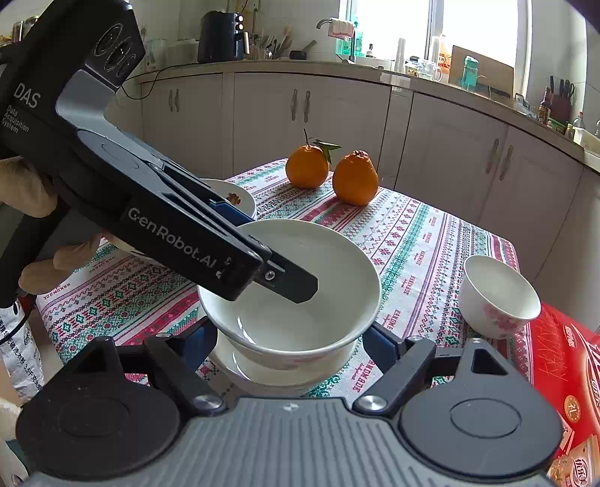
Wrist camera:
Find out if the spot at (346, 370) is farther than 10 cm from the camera yes
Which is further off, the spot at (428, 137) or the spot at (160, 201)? spot at (428, 137)
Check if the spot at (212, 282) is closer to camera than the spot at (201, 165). yes
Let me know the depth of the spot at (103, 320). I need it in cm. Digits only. 22.7
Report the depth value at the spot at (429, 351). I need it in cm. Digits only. 8.3
